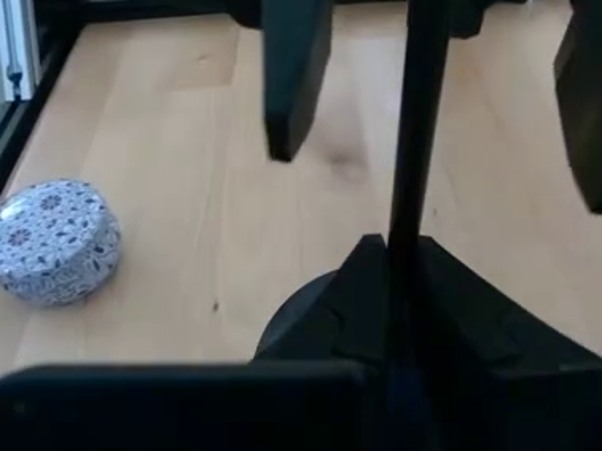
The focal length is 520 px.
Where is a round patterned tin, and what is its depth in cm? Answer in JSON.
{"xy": [48, 236], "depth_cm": 24.9}
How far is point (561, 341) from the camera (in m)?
0.063
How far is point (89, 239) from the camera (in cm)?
25.2
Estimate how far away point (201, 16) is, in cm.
46.2
